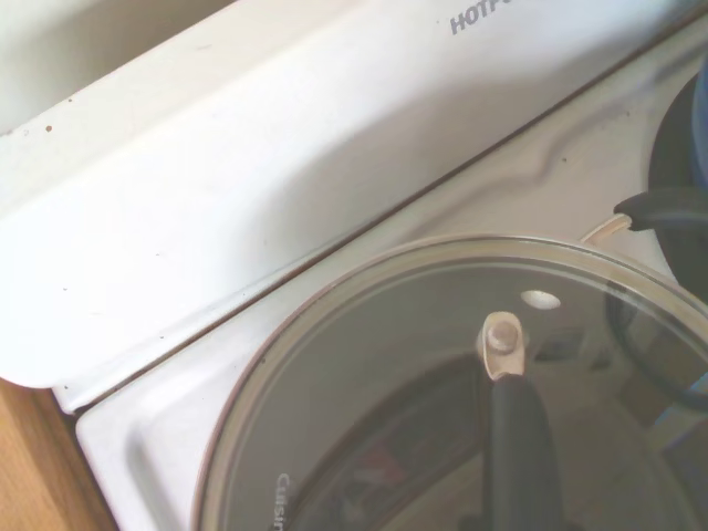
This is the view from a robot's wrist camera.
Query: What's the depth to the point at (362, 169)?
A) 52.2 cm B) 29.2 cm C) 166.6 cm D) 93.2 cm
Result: B) 29.2 cm
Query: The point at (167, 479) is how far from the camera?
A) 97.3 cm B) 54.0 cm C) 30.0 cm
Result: C) 30.0 cm
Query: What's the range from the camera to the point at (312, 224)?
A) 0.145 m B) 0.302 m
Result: B) 0.302 m
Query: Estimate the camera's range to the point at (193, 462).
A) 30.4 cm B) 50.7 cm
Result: A) 30.4 cm
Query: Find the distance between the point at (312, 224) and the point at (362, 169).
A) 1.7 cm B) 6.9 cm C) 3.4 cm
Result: C) 3.4 cm
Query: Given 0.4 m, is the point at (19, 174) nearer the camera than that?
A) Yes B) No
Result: A) Yes
